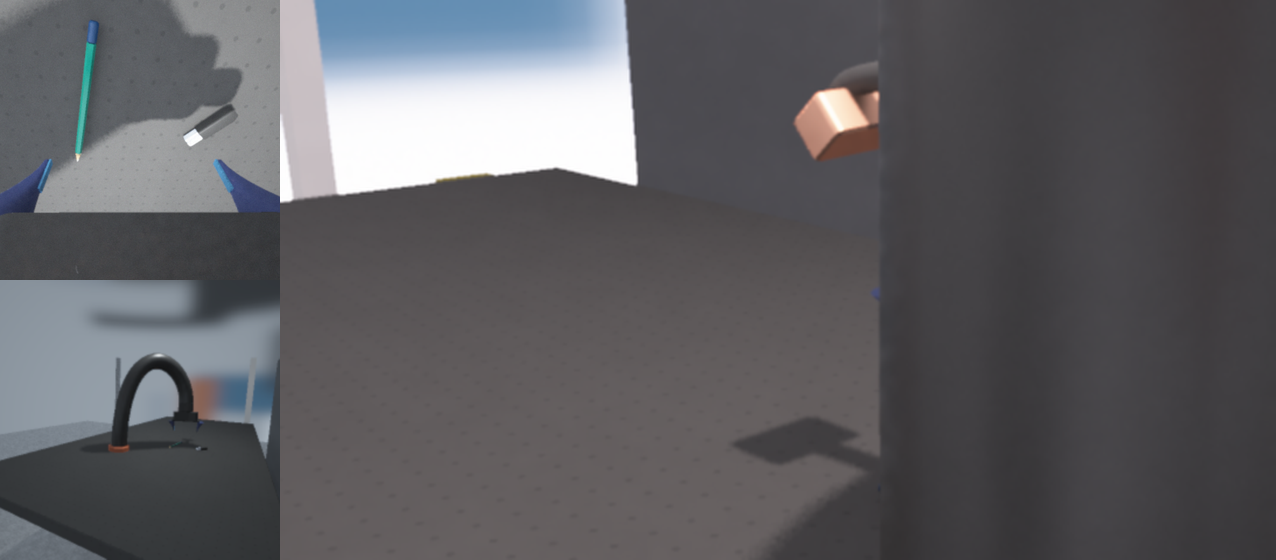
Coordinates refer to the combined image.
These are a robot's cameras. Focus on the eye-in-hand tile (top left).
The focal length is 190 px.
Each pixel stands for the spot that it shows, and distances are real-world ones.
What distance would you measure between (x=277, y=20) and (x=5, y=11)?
0.653 ft

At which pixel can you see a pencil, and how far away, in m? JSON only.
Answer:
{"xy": [86, 82], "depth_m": 0.155}

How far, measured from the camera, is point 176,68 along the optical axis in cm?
16.6

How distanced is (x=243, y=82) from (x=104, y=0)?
0.140 m

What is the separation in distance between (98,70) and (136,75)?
33 mm

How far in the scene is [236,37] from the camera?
6.17 inches

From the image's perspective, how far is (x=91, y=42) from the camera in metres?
0.136

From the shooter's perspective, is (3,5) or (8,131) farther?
(8,131)

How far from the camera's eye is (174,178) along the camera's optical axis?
26.6 cm

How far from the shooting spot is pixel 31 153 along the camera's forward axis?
20.6 centimetres

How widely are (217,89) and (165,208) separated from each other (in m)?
0.209

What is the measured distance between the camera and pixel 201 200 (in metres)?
0.310

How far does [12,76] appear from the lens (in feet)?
0.490

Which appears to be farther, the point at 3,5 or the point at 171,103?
the point at 171,103

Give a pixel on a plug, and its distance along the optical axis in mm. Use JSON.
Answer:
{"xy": [212, 125], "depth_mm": 195}

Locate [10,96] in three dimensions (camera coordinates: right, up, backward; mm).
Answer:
(-118, 40, -160)

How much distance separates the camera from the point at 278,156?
26.0 centimetres

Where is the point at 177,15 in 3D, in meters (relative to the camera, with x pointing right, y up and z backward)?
(0.027, 0.091, -0.140)
